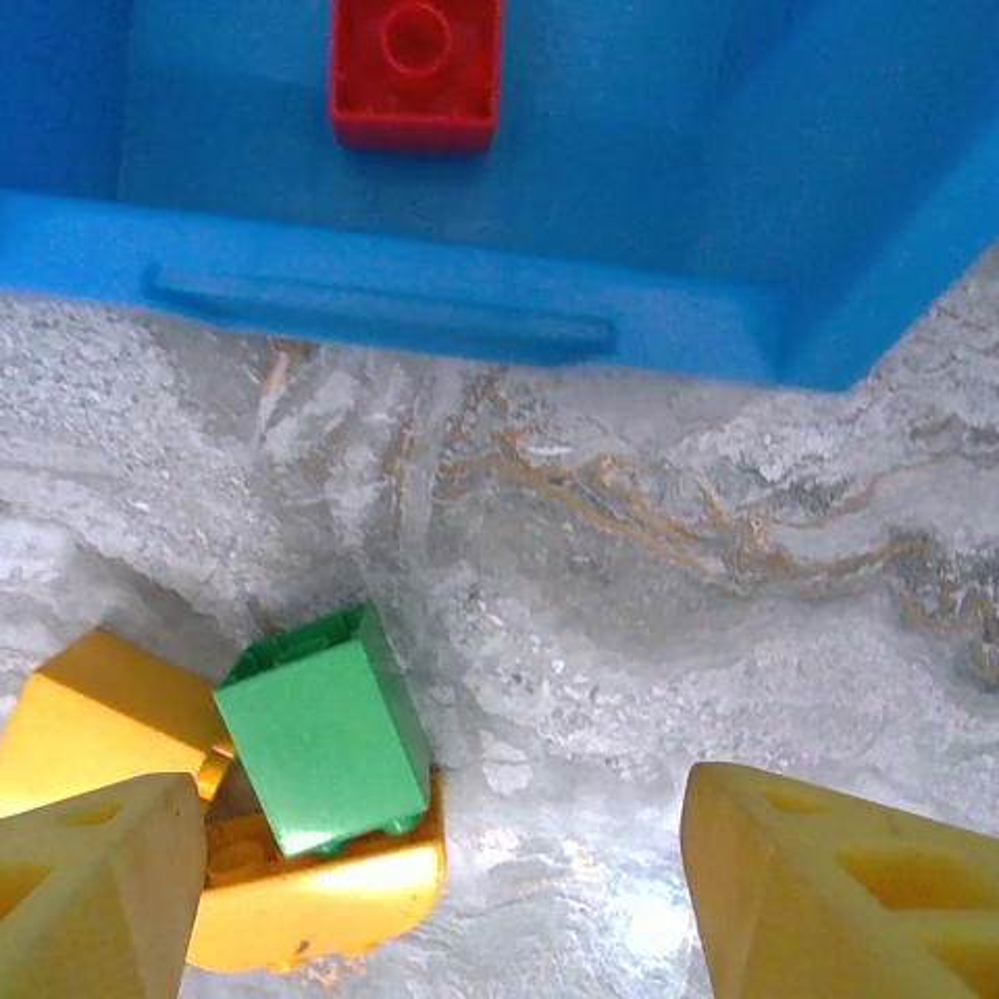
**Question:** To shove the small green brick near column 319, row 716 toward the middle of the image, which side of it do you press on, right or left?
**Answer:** left

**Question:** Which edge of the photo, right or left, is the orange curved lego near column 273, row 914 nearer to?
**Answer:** left

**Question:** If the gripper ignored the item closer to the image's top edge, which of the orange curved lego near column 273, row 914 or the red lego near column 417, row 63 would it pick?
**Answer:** the orange curved lego

